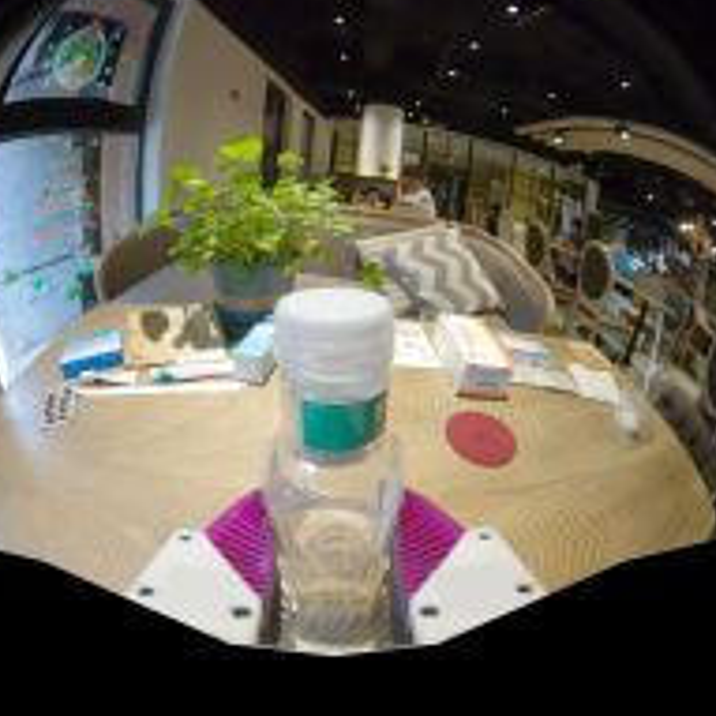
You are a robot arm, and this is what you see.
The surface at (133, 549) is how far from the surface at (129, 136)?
1889 millimeters.
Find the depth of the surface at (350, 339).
81 millimeters.
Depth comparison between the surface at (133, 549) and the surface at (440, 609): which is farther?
The surface at (133, 549).
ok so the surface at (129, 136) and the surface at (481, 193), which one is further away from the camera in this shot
The surface at (481, 193).
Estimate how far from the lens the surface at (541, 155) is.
4647 millimeters.
